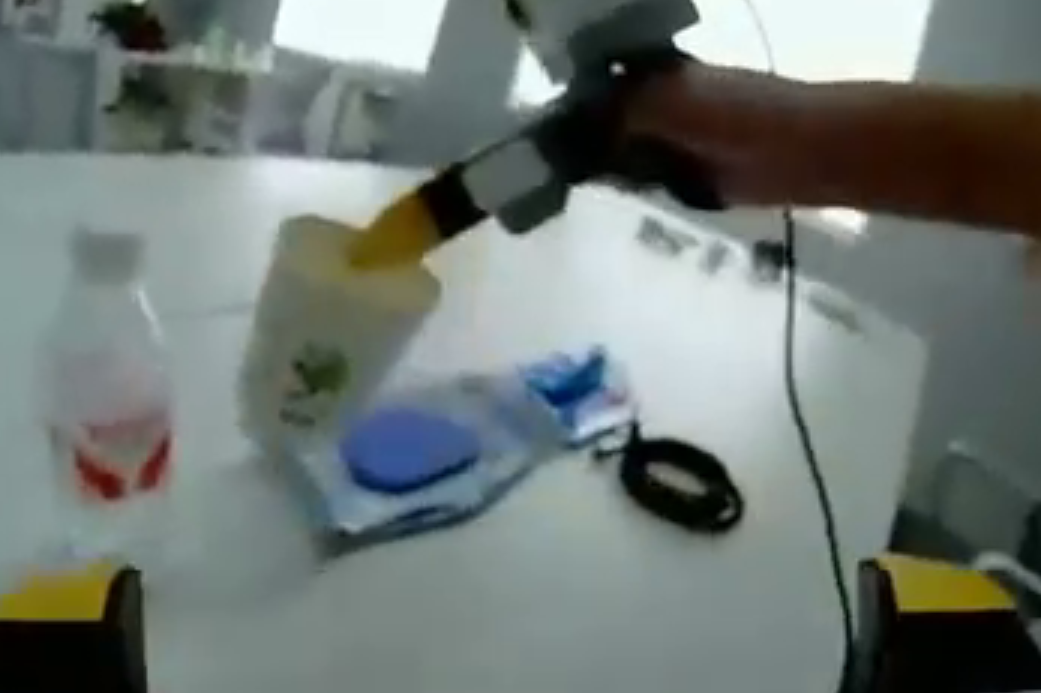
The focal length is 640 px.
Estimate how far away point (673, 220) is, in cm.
195.6
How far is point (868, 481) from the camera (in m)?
0.58
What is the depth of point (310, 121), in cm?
310.8
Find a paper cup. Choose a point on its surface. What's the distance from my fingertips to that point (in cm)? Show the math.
Where the fingertips would meet: at (471, 547), depth: about 12.4 cm
Paper cup: at (334, 328), depth: about 24.0 cm
Ahead = object depth - fingertip depth = 24.0 - 12.4 = 11.6 cm
Right of the fingertips: about -5.5 cm
Down from the fingertips: about -4.0 cm
Distance = sqrt(ahead^2 + right^2 + down^2) = sqrt(11.6^2 + (-5.5)^2 + (-4.0)^2) = 13.4 cm
